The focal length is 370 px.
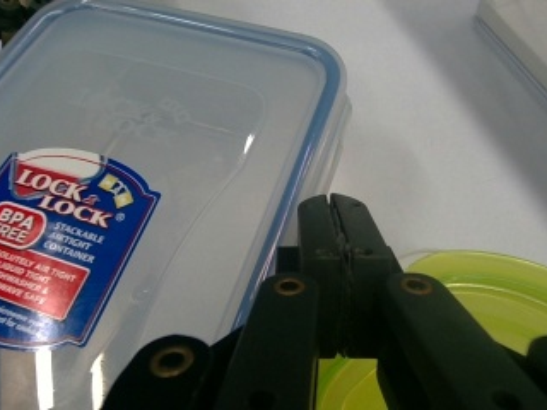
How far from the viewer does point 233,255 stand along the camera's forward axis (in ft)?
0.544

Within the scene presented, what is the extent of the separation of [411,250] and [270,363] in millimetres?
127

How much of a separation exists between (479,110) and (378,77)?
0.057 meters

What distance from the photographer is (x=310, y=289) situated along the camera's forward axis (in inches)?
2.78

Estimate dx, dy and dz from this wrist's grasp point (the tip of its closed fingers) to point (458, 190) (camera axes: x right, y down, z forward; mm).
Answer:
(74, -13, 62)

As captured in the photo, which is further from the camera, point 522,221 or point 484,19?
point 484,19

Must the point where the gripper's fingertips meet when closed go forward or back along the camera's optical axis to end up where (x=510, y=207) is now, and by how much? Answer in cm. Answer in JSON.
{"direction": "forward", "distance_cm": 5.6}

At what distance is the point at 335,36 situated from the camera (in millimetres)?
223

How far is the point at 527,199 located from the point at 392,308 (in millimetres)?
144

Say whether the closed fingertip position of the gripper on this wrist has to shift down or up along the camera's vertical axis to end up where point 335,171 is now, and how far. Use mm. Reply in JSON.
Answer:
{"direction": "up", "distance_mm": 23}

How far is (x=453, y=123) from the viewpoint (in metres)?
0.189

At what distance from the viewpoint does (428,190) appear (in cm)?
17.5

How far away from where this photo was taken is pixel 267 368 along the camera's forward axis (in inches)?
2.08

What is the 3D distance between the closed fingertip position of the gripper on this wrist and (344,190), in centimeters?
7.2

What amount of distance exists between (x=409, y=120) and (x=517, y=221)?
0.072 meters

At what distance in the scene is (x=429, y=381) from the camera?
0.168 ft

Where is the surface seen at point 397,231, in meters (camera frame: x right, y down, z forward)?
(0.058, 0.012, 0.169)

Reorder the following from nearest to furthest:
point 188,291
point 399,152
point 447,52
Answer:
point 188,291 → point 399,152 → point 447,52

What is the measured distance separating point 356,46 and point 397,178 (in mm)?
90

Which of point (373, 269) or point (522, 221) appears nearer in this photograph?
point (373, 269)

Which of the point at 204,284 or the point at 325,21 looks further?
the point at 325,21

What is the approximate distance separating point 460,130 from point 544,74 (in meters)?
0.053

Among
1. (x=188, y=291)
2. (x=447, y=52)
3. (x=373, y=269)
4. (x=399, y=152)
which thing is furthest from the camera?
(x=447, y=52)

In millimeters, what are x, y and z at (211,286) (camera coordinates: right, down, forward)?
(-26, 35, 162)

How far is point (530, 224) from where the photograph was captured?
0.163 m

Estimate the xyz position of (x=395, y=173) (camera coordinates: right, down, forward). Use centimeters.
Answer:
(6.1, -1.6, 18.1)

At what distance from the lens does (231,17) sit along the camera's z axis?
0.239 meters
